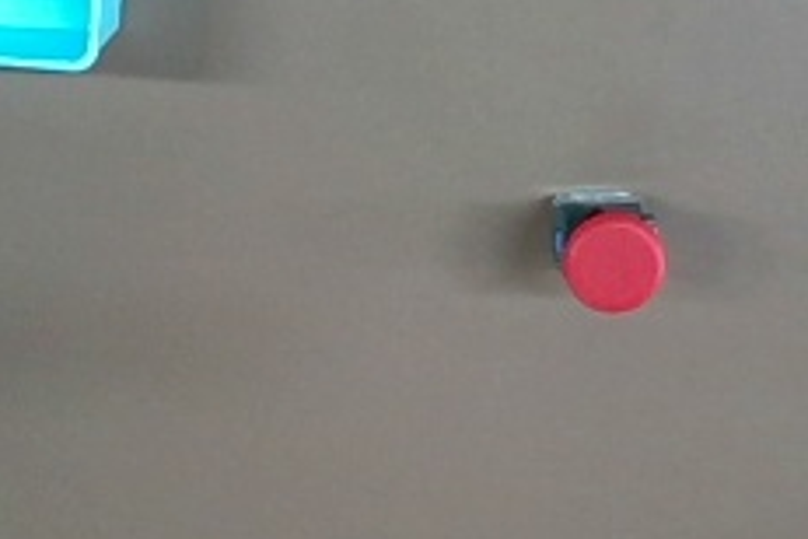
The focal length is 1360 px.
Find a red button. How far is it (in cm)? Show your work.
Location: (610, 260)
Opposite edges: (564, 262), (666, 262)
Span in the image = 666 - 564 = 102 px
Real span ≈ 3.8 cm
Depth = focal length * real span / span in the image = 1360 * 3.8 / 102 = 50.7 cm
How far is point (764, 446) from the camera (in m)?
0.602
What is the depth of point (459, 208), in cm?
58.4
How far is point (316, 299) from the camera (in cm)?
58.6
